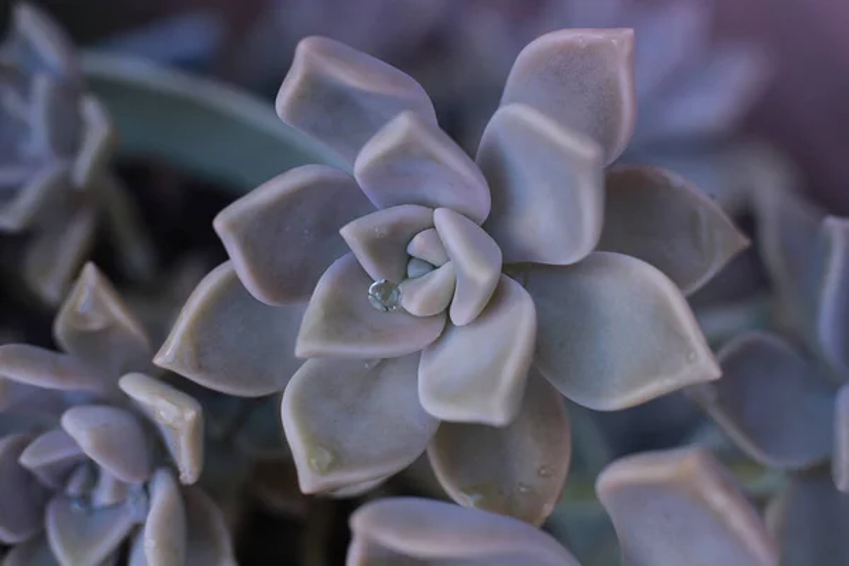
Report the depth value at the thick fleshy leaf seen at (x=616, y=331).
20.0 centimetres
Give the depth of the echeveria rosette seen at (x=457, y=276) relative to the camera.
20.1 centimetres
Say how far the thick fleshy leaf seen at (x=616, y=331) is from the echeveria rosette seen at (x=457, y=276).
2.3 centimetres
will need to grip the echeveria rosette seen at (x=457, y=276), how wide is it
7.9 centimetres
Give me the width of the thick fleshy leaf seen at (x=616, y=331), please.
2.1 centimetres
